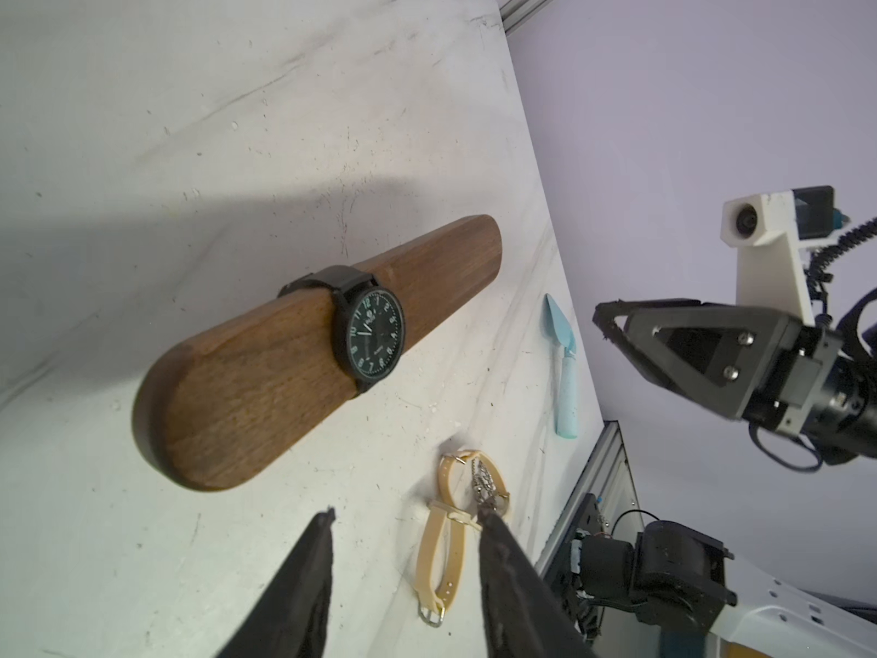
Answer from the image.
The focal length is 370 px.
### Turn the image upside down: which of the beige watch near (487, 483) or the black watch near (370, 318) would now appear lower?
The black watch

### Which side of the photo, top or bottom, should a crop start from so that the beige watch near (487, 483) disappears before the black watch near (370, 318)?
Bottom

